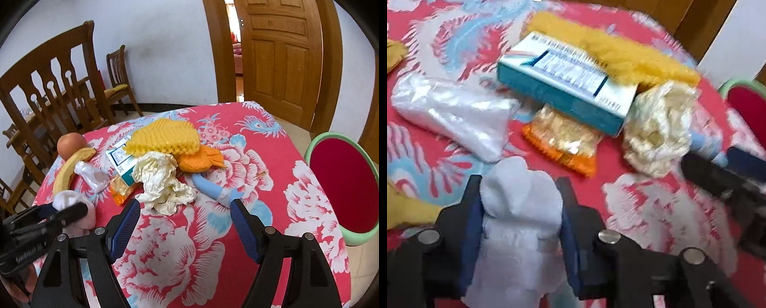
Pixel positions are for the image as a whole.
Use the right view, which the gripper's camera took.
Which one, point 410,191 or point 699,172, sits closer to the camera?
point 410,191

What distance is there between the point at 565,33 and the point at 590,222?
0.20 m

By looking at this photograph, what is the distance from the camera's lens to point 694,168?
0.506 ft

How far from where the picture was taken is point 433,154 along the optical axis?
0.15 m

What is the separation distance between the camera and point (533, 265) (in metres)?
0.09

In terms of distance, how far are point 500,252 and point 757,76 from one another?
1606mm

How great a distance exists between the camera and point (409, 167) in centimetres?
13.4

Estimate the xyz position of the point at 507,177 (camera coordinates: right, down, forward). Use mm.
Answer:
(-24, 8, 96)

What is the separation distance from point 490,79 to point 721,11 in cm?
124.5

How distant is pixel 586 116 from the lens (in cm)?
17.5

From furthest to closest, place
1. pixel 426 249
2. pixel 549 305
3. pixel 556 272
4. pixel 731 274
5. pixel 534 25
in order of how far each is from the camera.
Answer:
pixel 534 25 → pixel 731 274 → pixel 549 305 → pixel 556 272 → pixel 426 249

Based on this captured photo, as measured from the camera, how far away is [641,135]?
18.6 cm

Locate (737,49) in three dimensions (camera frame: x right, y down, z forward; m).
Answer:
(0.825, -0.472, 1.171)

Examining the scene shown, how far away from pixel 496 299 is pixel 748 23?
1.45m

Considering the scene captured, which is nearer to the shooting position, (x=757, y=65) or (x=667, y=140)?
(x=667, y=140)

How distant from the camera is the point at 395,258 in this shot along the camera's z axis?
6.2 cm

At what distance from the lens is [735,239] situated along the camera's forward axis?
0.20 meters
